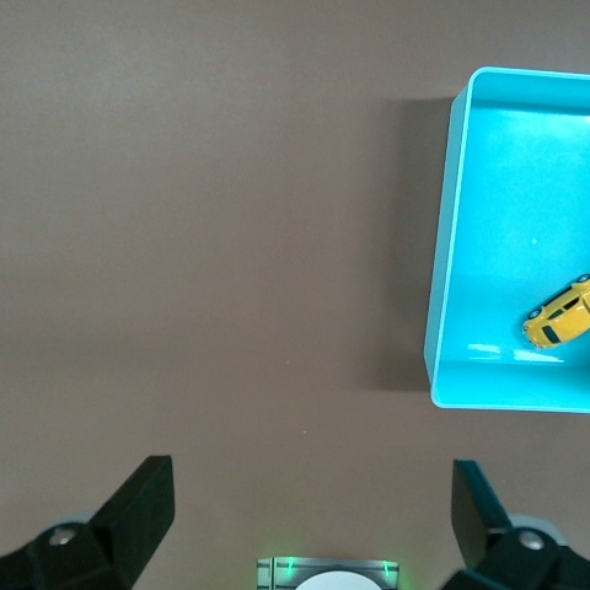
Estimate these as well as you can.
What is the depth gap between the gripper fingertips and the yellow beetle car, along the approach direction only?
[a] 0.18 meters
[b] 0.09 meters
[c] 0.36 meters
[c]
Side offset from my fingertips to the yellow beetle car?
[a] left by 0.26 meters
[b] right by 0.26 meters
[b]
